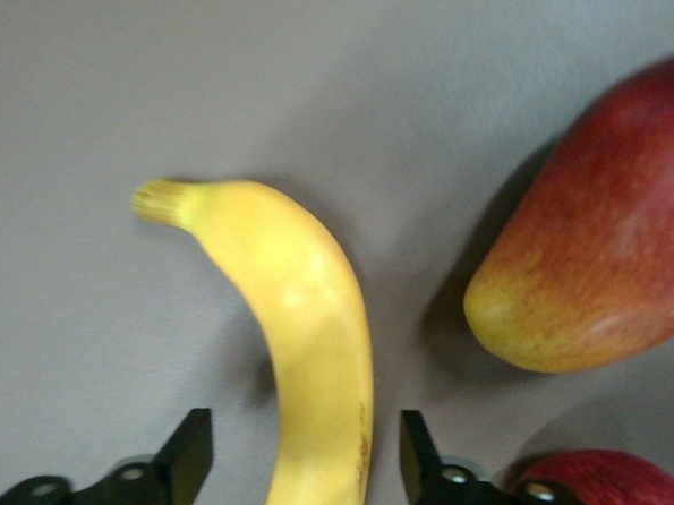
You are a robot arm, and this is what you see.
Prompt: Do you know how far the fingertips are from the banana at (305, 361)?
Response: 3.8 cm

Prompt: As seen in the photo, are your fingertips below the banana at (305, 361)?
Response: yes

